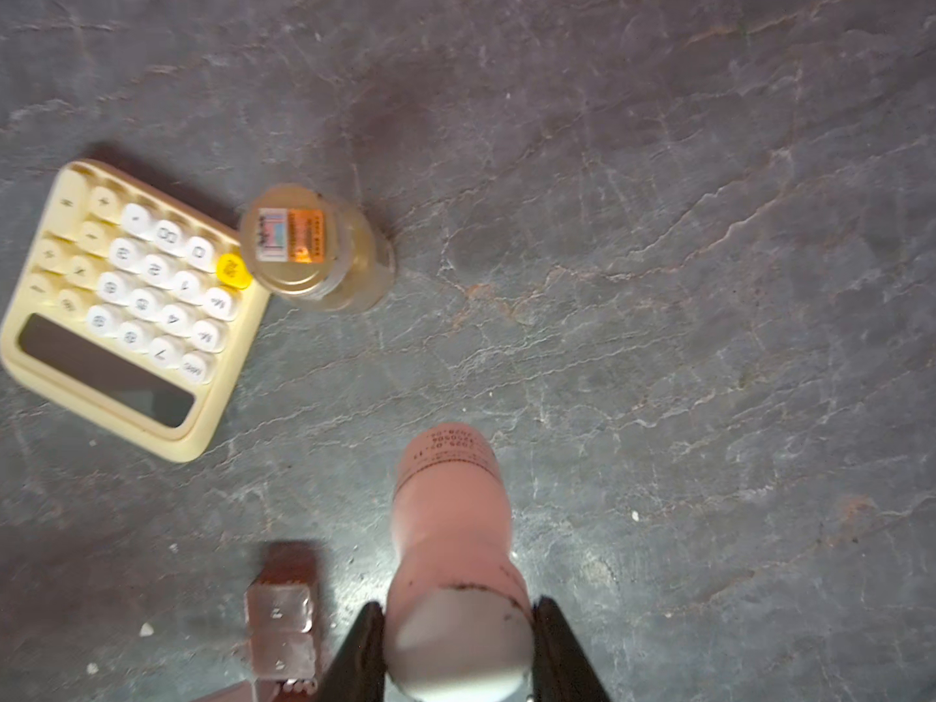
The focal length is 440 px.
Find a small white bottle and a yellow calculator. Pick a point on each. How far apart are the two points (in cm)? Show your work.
Small white bottle: pixel (456, 606), depth ≈ 8.5 cm
Yellow calculator: pixel (130, 326), depth ≈ 24.3 cm
Offset in the image plane ≈ 19.0 cm
Depth offset = 24.3 − 8.5 = 15.8 cm
Total distance = √(offset in the image plane² + depth offset²) = √(19.0² + 15.8²) = 24.7 cm
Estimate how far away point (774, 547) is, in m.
0.271
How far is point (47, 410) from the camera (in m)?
0.278
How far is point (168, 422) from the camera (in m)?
0.251
